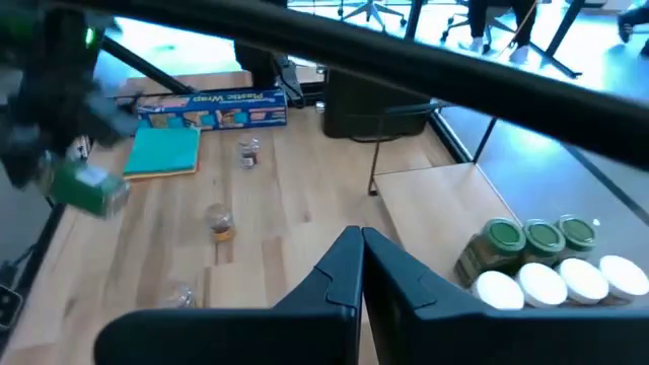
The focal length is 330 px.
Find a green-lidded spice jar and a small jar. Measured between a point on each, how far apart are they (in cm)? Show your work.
Green-lidded spice jar: pixel (546, 241), depth: about 36.5 cm
Small jar: pixel (625, 277), depth: about 33.8 cm
Offset across the image: about 7.2 cm
Depth offset = 36.5 - 33.8 = 2.7 cm
Total distance = sqrt(offset across the image^2 + depth offset^2) = sqrt(7.2^2 + 2.7^2) = 7.7 cm
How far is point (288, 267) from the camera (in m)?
0.497
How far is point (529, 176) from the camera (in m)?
1.843
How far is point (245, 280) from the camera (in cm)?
48.0
